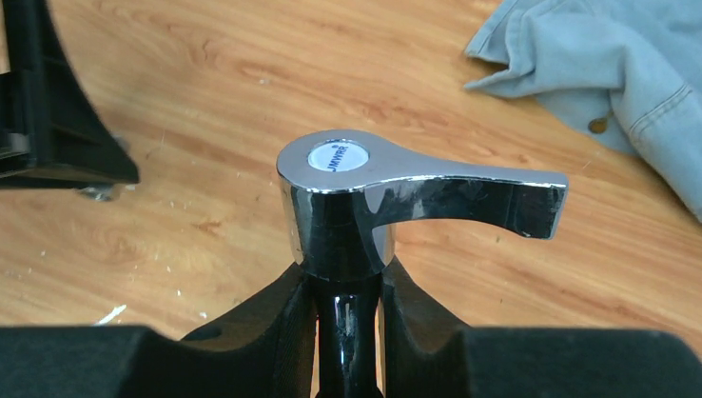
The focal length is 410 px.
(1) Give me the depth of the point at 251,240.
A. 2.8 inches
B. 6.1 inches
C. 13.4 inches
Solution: C. 13.4 inches
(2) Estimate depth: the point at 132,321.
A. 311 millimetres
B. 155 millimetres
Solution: A. 311 millimetres
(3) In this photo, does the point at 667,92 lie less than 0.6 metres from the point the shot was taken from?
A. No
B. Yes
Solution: B. Yes
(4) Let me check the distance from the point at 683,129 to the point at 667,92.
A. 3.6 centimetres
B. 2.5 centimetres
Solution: A. 3.6 centimetres
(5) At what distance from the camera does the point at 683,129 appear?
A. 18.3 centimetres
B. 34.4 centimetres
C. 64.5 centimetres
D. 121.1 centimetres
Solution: B. 34.4 centimetres
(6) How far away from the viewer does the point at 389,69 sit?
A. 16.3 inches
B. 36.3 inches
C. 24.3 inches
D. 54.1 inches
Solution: A. 16.3 inches
